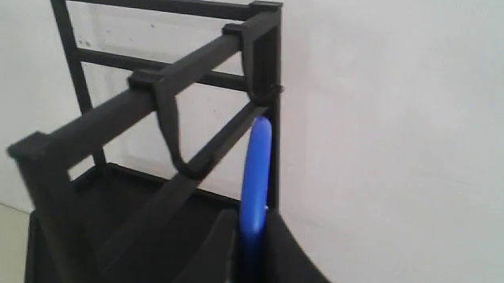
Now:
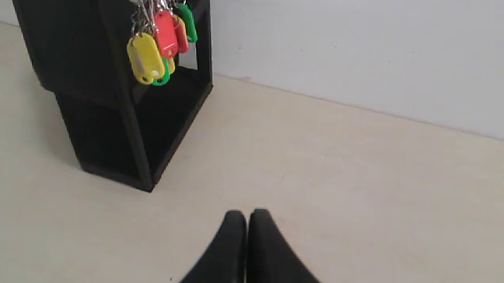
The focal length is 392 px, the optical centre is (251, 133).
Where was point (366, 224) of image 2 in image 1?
out of view
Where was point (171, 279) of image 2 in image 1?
out of view
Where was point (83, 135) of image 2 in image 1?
out of view
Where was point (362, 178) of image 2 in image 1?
out of view
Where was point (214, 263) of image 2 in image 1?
on the gripper
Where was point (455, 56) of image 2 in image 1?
out of view
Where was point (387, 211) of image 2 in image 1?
out of view
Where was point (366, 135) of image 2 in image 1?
out of view
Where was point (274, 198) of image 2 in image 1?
out of view
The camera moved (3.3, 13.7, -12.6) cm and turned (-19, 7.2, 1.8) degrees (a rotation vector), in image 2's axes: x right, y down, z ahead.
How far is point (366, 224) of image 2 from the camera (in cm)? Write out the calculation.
Match in image 1: out of view, so can't triangulate
Estimated depth ≈ 50.9 cm
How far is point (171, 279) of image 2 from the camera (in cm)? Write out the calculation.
Match in image 1: out of view, so can't triangulate
Estimated depth ≈ 45.2 cm
